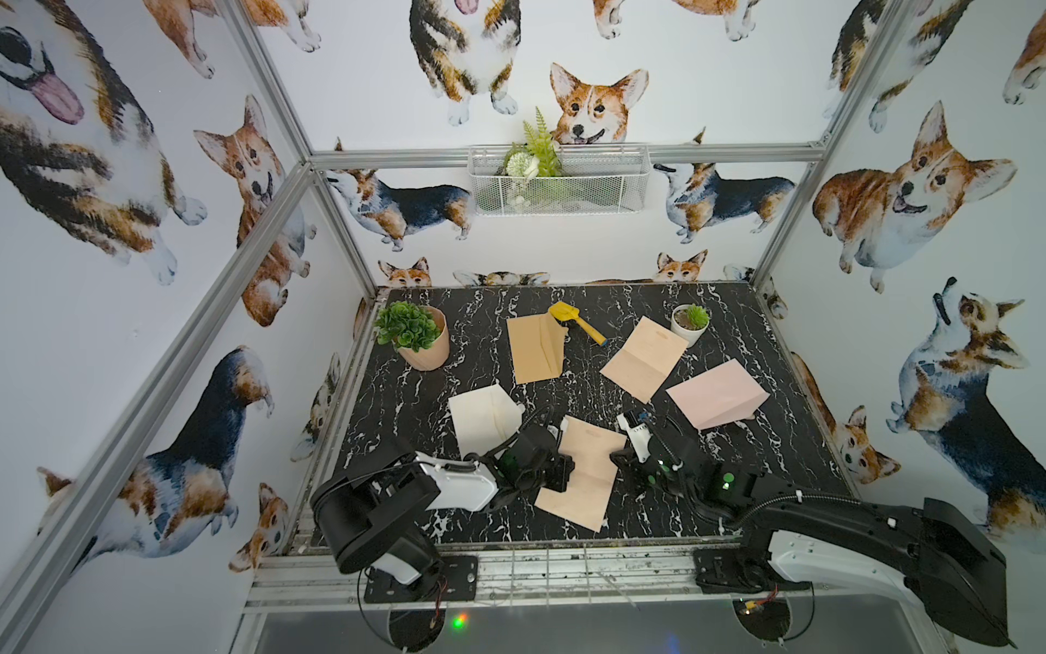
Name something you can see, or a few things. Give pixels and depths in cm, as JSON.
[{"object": "pink envelope", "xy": [727, 393], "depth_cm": 101.2}, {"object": "brown kraft envelope", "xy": [537, 341], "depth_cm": 110.5}, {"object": "yellow toy shovel", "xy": [565, 312], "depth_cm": 115.1}, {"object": "small plant in white pot", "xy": [691, 320], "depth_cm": 102.7}, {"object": "green plant in terracotta pot", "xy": [421, 333], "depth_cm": 92.9}, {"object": "fern and white flower", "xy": [530, 160], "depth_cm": 83.6}]
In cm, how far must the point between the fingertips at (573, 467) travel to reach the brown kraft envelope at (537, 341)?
35.3
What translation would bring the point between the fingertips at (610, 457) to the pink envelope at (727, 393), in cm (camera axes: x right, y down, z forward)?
32.0, -9.4, 19.5
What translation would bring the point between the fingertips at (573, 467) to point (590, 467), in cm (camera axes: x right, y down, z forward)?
3.7, 0.3, 0.6
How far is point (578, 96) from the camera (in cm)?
87.2
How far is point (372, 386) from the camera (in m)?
1.03
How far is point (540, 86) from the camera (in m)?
0.85
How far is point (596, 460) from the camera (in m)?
0.89
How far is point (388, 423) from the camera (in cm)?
96.0
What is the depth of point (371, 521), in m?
0.45
